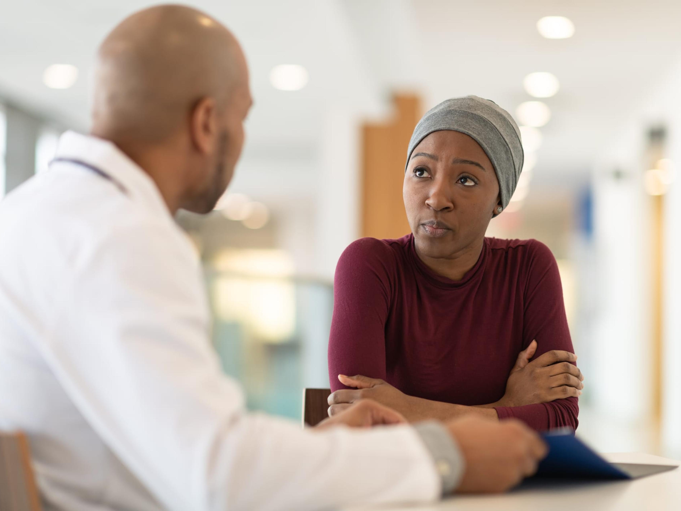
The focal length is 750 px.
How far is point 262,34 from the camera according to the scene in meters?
6.41

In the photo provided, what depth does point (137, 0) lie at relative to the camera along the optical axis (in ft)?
18.2

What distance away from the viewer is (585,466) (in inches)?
40.1

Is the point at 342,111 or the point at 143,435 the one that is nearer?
the point at 143,435

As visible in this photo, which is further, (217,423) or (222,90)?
(222,90)

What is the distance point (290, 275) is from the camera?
6.01 m

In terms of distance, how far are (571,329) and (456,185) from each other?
10.6m

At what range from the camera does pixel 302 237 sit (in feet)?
57.9

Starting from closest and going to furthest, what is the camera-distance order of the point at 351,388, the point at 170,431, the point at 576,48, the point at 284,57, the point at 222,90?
the point at 170,431 → the point at 222,90 → the point at 351,388 → the point at 576,48 → the point at 284,57

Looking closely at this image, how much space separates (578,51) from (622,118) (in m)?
2.82

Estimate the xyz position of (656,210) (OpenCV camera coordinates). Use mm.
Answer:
(3500, -503, 8386)

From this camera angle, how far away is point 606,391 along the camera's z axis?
32.1 ft

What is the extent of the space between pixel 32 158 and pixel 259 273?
497 centimetres

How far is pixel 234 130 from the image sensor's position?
110cm

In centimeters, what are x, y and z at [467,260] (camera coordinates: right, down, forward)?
(29, 1, 173)

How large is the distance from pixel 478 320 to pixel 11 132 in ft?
27.5

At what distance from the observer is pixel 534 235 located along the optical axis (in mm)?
17806

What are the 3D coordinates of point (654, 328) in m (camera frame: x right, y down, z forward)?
(3.51, 0.82, 8.46)

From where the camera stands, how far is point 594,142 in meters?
10.0

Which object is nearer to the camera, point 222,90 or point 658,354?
point 222,90

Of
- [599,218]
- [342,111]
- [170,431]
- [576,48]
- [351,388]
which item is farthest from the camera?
[599,218]

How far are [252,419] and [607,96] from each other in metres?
7.48

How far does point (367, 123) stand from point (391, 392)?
23.6 feet
